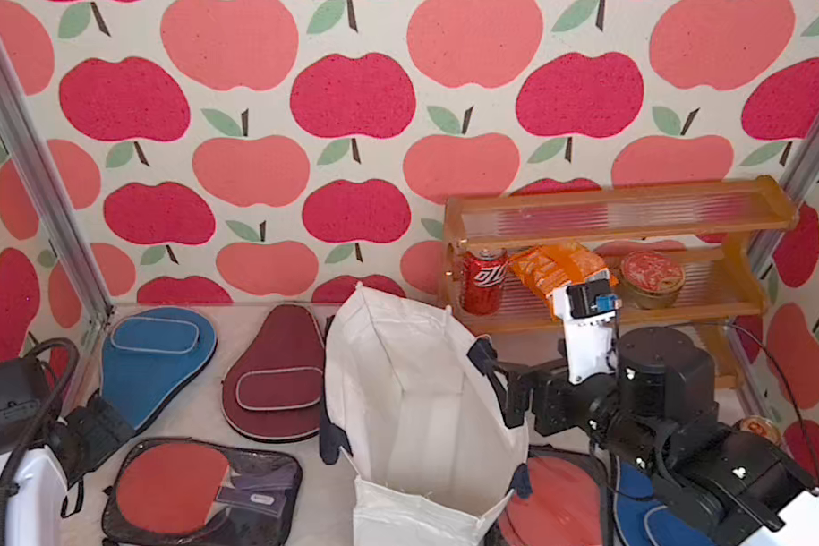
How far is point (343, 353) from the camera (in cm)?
90.5
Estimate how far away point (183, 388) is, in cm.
109.2
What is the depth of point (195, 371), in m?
1.10
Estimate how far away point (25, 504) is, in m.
0.52
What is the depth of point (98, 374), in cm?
111.5
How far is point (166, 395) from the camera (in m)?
1.06
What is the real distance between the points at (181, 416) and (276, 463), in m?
0.20
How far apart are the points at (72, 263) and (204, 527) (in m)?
0.55
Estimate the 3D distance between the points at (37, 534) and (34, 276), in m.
0.70
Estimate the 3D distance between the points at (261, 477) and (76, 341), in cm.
50.0
